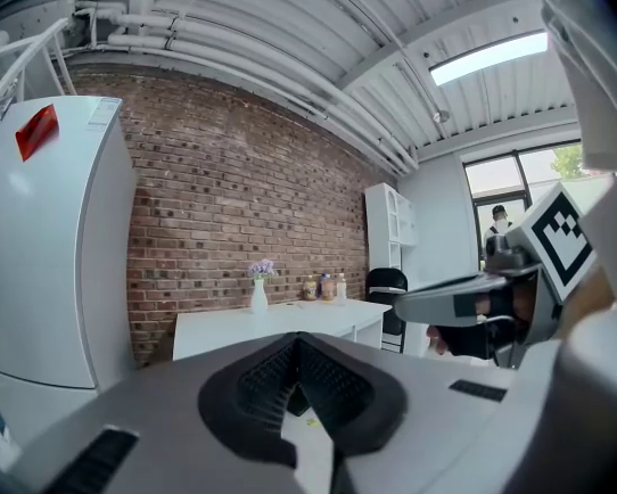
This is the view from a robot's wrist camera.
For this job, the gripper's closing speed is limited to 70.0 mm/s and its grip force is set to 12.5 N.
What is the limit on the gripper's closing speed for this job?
The gripper's closing speed is limited to 70.0 mm/s.
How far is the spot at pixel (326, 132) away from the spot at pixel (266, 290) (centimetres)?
177.5
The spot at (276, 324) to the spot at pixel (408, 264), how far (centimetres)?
249.9
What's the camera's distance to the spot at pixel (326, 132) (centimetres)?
173.8
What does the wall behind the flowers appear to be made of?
Reddish-brown brick
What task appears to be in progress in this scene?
Operating hand-held grippers indoors
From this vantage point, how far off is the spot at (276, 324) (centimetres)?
78.8
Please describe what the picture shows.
The picture shows a wide-angle view of a room with a patterned wall, a white table bearing a vase of purple flowers and several bottles, a tall white appliance on the left, and gripper equipment in the foreground.
